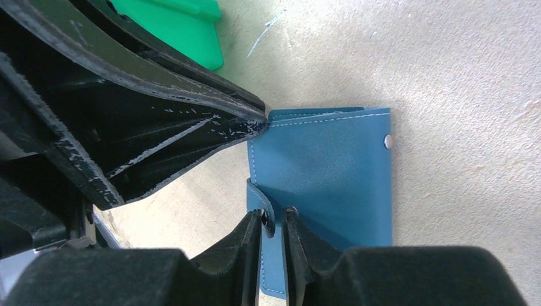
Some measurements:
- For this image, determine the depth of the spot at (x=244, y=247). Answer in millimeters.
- Roughly 90 millimeters
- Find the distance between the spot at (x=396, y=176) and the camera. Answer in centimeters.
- Roughly 14.0 centimeters
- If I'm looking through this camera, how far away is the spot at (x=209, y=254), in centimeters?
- Roughly 8.4 centimeters
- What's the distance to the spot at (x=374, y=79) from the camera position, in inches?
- Roughly 5.4 inches
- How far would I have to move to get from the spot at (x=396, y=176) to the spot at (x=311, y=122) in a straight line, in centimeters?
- Roughly 5.1 centimeters
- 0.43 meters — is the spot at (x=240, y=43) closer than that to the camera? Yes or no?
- Yes
